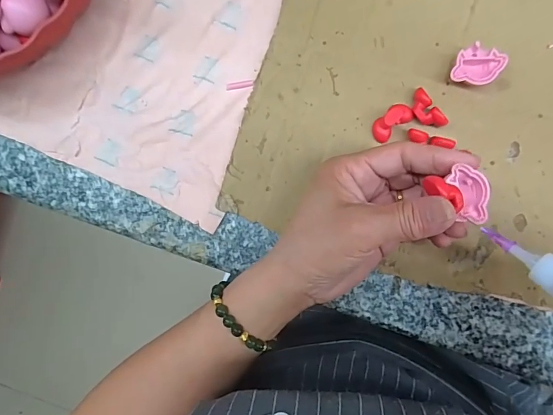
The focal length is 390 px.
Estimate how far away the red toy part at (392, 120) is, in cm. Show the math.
Endpoints: (374, 138), (410, 107)
Real span ≈ 3.4 cm
Apparent span = √((410 − 374)² + (138 − 107)²) = 48 px
Depth = focal length × real span ÷ apparent span = 390 × 3.4 ÷ 48 = 27.6 cm
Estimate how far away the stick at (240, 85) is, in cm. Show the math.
Endpoints: (226, 88), (253, 83)
Real span ≈ 2.1 cm
Apparent span = √((253 − 226)² + (88 − 83)²) = 27 px
Depth = focal length × real span ÷ apparent span = 390 × 2.1 ÷ 27 = 30.3 cm
